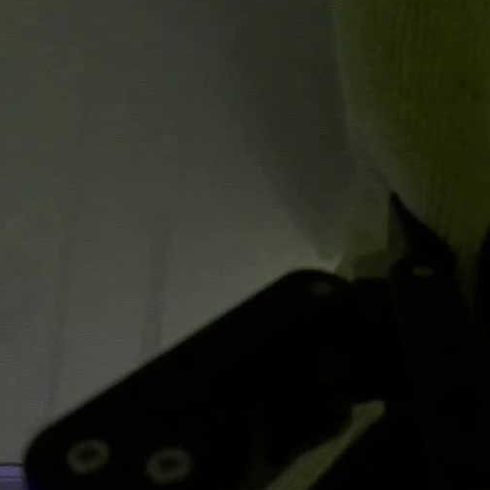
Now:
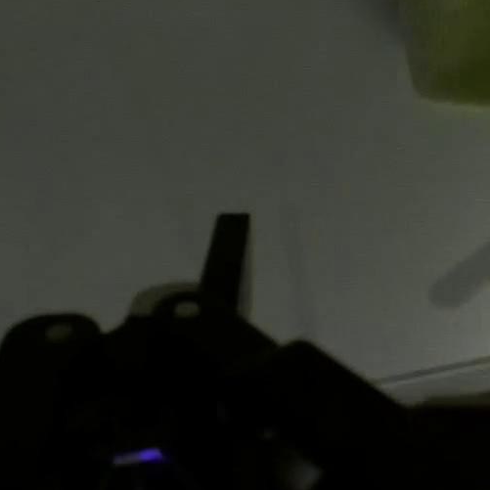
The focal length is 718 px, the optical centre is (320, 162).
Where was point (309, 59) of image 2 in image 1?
hidden
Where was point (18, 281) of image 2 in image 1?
out of view
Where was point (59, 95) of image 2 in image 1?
[146, 38]
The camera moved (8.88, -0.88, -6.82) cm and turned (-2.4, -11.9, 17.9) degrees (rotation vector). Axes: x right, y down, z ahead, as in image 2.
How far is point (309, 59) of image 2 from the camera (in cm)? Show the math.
Match in image 1: hidden, so can't triangulate
Depth by eye ≈ 30.1 cm
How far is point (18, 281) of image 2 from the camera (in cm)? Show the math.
Match in image 1: out of view, so can't triangulate
Depth by eye ≈ 35.7 cm
